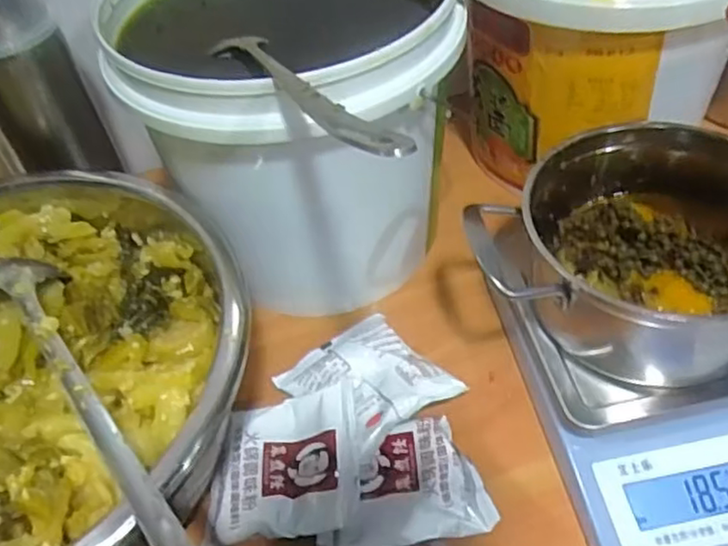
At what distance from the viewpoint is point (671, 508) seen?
347 mm

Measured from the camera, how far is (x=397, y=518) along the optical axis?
0.352 metres

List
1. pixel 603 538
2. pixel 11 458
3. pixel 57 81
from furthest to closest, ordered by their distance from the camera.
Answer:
pixel 57 81
pixel 603 538
pixel 11 458

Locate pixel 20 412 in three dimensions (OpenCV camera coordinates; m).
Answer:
(-0.164, 0.066, 0.326)

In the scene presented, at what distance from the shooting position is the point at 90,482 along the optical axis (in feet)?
0.964

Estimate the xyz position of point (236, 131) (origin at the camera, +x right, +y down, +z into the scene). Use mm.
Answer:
(-64, -71, 335)

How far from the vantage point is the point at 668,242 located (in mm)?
371

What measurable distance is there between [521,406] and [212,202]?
0.746 ft

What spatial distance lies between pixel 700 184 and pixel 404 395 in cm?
22.0

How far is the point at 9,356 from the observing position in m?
0.341

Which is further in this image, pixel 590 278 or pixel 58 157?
pixel 58 157

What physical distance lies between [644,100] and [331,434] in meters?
0.291

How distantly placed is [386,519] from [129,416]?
0.141m

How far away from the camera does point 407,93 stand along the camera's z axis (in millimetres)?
348

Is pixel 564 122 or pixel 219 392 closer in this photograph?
pixel 219 392

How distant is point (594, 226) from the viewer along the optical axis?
0.383 meters

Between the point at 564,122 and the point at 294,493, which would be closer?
the point at 294,493

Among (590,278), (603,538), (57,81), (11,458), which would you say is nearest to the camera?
(11,458)

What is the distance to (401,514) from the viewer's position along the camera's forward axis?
354 mm

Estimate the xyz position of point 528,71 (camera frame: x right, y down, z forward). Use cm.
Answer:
(11.0, -13.5, 44.3)

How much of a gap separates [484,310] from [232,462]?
0.196m

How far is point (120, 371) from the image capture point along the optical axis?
32.2 cm

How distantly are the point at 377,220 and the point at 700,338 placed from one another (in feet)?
0.644
